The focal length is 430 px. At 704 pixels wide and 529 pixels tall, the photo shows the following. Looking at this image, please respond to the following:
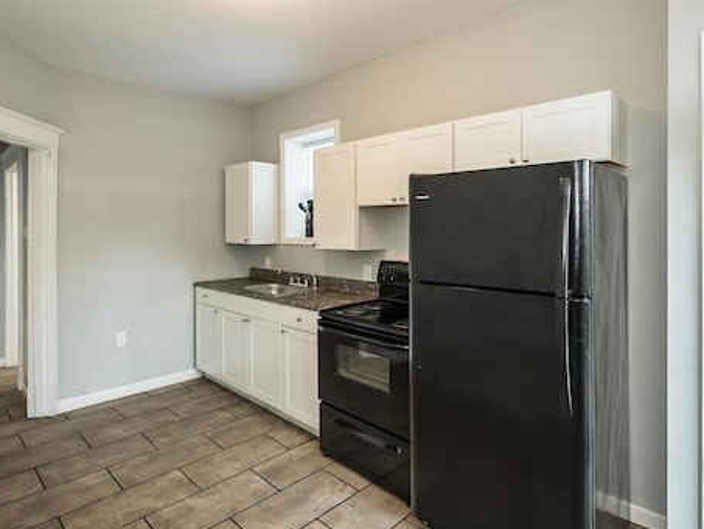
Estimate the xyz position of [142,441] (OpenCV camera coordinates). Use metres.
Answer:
(-1.46, 1.21, 2.90)

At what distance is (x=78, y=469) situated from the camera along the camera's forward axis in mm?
2533

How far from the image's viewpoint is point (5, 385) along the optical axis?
3.86 metres

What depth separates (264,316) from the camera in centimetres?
327

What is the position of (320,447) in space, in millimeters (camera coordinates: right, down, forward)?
(-217, 1175, 2845)

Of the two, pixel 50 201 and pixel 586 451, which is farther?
pixel 50 201

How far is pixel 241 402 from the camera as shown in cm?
363

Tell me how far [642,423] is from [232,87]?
377 cm

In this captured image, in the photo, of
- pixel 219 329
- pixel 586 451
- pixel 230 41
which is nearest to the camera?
pixel 586 451

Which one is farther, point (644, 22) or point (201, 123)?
point (201, 123)

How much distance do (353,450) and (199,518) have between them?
911 millimetres

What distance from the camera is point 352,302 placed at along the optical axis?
3.02 meters

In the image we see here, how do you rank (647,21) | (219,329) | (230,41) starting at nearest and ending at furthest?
(647,21) → (230,41) → (219,329)

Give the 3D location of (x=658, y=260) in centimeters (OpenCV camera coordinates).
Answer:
(140, -3, 216)

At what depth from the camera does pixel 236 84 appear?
372cm

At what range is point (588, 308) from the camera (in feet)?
5.55

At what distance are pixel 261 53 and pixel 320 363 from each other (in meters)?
2.25

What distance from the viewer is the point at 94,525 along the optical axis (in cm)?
206

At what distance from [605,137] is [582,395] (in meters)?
1.12

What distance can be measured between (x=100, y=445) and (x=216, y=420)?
799 millimetres

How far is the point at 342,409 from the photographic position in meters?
2.67

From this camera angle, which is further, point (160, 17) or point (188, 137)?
point (188, 137)

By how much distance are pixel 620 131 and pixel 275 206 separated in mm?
2808
